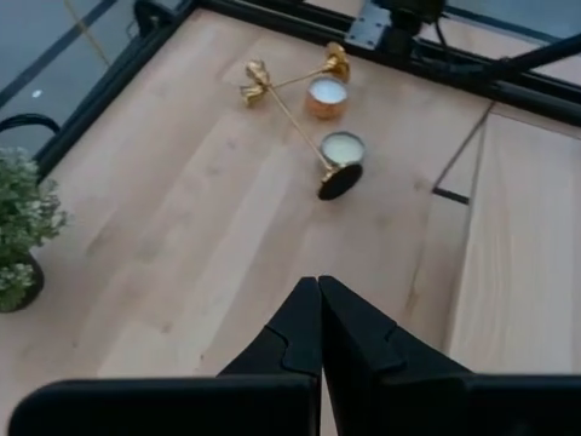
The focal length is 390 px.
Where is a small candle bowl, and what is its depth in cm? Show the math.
Position in the image: (326, 96)
Opposite edges: (326, 76), (326, 119)
Size in the image = 119 − 76 = 43 px
Actual size ≈ 6.6 cm
Distance from the camera = focal length × actual size / size in the image = 390 × 6.6 / 43 = 59.9 cm
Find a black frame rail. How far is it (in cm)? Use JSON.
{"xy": [500, 79], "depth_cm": 61.5}
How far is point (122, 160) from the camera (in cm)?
53.8
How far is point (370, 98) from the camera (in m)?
0.622
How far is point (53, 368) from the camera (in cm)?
40.3
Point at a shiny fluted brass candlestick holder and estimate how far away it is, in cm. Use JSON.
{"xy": [341, 176], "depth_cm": 48.9}
